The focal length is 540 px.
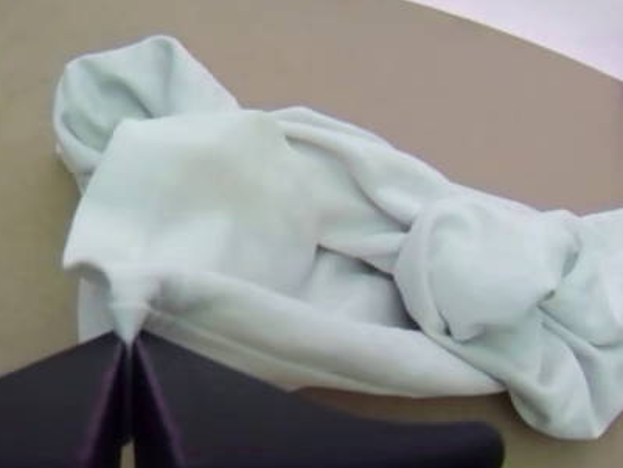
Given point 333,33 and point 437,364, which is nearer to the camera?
point 437,364

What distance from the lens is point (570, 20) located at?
2.091 feet

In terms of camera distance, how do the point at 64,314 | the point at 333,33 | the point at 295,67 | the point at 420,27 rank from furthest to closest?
the point at 420,27, the point at 333,33, the point at 295,67, the point at 64,314

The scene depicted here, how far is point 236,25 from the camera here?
0.41m

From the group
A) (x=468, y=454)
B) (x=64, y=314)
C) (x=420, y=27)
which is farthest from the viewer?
(x=420, y=27)

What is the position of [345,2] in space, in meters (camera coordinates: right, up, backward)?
(0.044, 0.215, -0.480)

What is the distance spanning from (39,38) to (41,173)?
0.12m

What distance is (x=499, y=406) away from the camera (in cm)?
31.9

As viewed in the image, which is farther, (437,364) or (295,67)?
(295,67)

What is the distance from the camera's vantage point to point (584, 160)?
507mm

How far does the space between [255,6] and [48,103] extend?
0.672 feet

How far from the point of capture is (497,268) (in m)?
0.29

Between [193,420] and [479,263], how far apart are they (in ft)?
0.82

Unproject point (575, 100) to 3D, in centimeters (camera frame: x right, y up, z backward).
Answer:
(32.5, 14.3, -56.8)

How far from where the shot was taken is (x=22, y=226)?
26.0 centimetres

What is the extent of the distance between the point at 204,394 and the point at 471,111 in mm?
445

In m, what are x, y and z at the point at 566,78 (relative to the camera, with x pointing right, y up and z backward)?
(0.325, 0.173, -0.585)

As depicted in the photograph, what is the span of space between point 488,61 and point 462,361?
0.36 m

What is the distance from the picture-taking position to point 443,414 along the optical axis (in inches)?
11.68

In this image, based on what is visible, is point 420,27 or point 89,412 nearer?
point 89,412

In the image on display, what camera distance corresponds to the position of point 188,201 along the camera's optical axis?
0.17 m

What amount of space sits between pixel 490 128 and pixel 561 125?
0.13m

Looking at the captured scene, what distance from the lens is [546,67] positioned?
577mm
